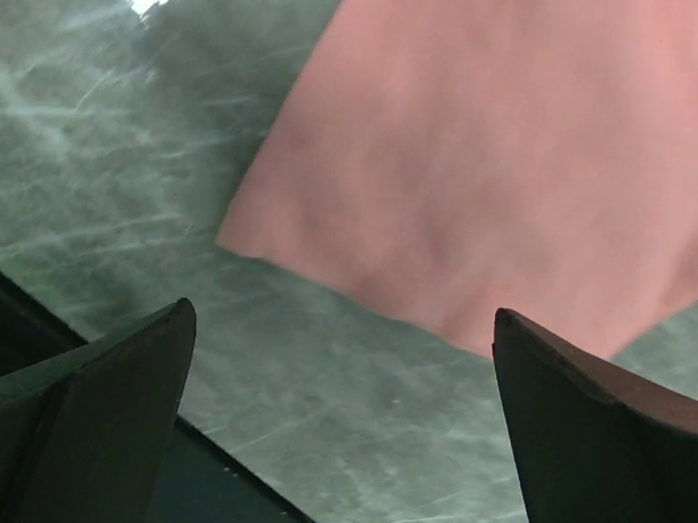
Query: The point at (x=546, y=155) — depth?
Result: About 0.184 meters.
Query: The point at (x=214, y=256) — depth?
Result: About 0.191 meters.
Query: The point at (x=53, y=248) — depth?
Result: About 0.182 meters.
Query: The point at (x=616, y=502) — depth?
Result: About 0.075 meters.
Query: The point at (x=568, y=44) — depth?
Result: About 0.164 meters.
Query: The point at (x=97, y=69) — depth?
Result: About 0.153 meters.
